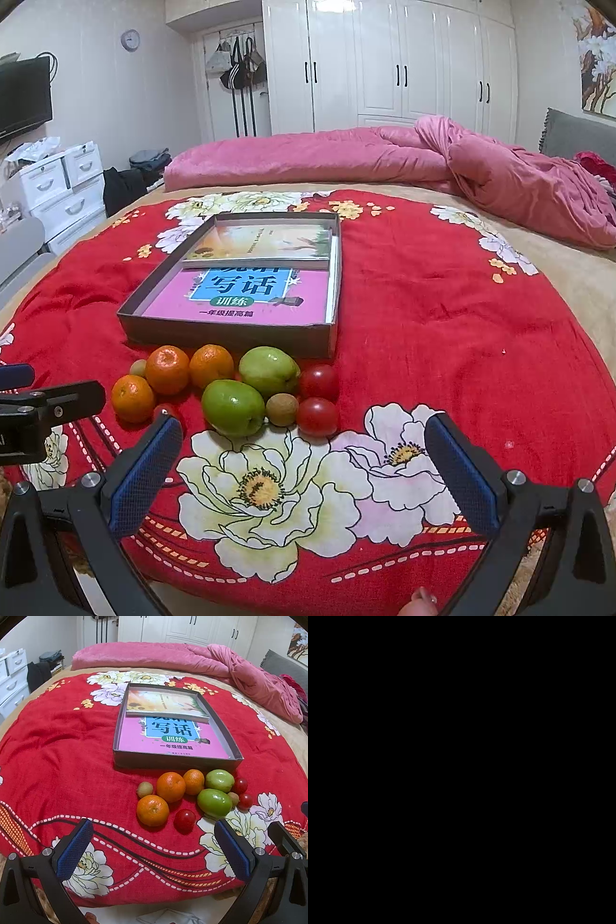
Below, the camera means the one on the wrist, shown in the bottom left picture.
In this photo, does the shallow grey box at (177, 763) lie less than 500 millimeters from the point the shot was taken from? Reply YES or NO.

YES

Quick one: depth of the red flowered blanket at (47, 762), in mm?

210 millimeters

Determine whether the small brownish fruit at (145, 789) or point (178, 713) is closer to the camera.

The small brownish fruit at (145, 789)

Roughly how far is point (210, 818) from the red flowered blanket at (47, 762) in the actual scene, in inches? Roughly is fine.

11 inches

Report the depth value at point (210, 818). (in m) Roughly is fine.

0.20 meters

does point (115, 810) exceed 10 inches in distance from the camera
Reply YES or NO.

NO

